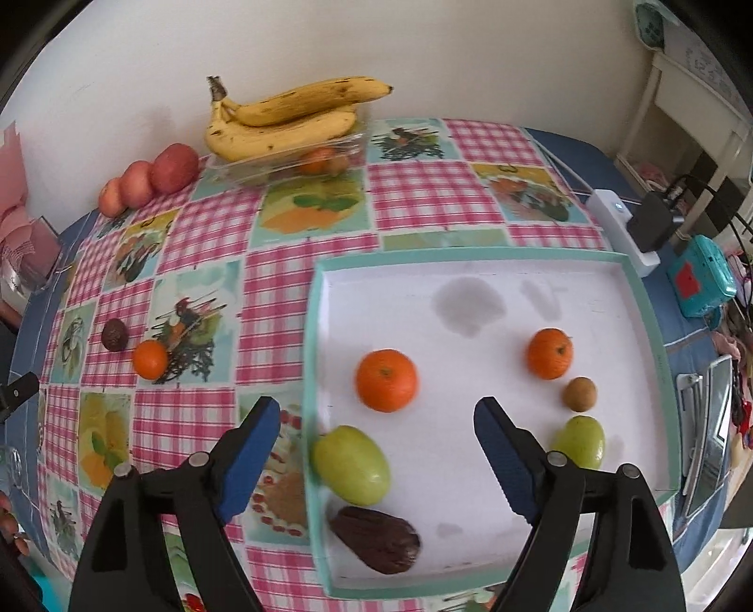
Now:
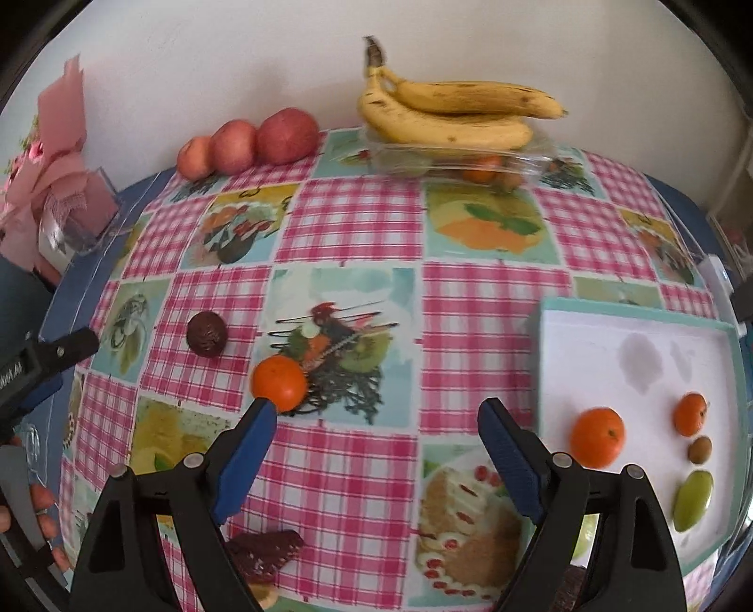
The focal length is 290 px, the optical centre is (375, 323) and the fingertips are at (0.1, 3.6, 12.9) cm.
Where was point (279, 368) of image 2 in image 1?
[145, 348]
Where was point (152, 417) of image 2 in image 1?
[88, 405]
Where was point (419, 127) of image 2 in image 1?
[244, 145]
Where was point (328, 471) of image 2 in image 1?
[183, 420]
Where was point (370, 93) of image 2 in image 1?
[211, 126]
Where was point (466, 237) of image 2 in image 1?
[284, 225]
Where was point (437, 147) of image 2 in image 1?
[261, 156]
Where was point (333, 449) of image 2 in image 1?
[185, 403]
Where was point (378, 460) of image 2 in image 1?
[211, 409]
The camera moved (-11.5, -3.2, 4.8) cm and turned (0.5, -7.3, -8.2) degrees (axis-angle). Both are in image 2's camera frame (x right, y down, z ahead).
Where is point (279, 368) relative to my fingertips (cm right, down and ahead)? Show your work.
In image 1: (145, 348)
Lens distortion: too large to triangulate
Depth ~ 16.8 cm
Right of the camera ~ -5.8 cm
Down from the camera ~ 2.7 cm
Offset = (right, down, depth) - fingertips = (-5.8, 2.7, 16.8) - (0.1, 3.6, 12.9) = (-5.9, -0.9, 3.9) cm
Would the fingertips close on that exact spot? no
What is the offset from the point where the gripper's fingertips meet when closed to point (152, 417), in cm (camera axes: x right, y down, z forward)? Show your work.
In image 1: (88, 405)
Lens distortion: too large to triangulate
Depth ~ 18.6 cm
Right of the camera ~ -19.4 cm
Down from the camera ~ 8.2 cm
Offset = (right, down, depth) - fingertips = (-19.4, 8.2, 18.6) - (0.1, 3.6, 12.9) = (-19.5, 4.6, 5.7) cm
Would the fingertips close on that exact spot? no
